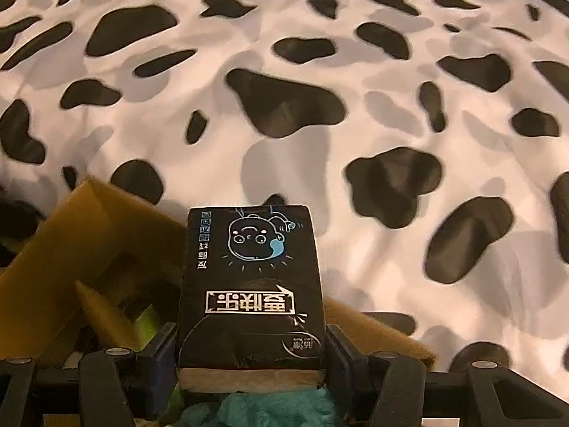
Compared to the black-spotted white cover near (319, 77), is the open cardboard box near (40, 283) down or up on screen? down
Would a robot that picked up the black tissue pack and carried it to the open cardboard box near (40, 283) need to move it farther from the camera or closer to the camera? farther
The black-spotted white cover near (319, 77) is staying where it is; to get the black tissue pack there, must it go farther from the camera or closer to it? farther
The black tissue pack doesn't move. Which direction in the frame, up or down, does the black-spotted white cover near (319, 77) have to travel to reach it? down
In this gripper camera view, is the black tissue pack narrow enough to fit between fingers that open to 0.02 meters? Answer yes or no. no
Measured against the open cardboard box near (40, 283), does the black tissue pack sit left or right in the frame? right
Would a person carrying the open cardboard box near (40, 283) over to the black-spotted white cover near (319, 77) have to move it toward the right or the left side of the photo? right
